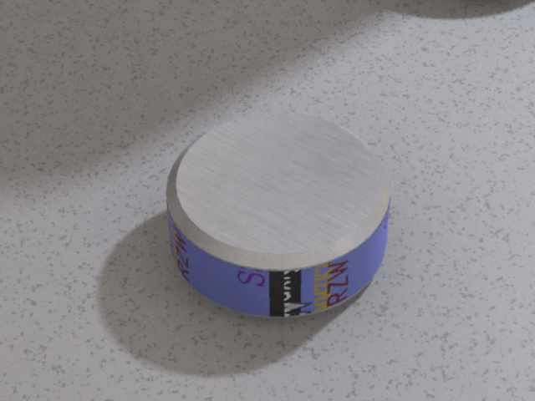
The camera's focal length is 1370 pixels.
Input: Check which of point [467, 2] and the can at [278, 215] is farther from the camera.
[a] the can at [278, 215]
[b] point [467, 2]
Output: [b] point [467, 2]
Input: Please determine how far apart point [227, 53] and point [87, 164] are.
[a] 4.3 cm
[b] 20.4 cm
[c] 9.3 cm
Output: [c] 9.3 cm
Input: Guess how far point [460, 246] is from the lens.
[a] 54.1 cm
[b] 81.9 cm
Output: [a] 54.1 cm
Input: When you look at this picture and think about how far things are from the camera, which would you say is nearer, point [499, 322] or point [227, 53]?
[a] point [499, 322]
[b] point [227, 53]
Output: [a] point [499, 322]
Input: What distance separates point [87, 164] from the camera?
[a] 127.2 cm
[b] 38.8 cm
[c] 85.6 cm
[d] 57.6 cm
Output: [d] 57.6 cm
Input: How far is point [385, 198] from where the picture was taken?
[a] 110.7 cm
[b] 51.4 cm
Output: [b] 51.4 cm
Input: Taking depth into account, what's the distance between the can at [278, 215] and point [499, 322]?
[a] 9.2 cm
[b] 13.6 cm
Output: [a] 9.2 cm
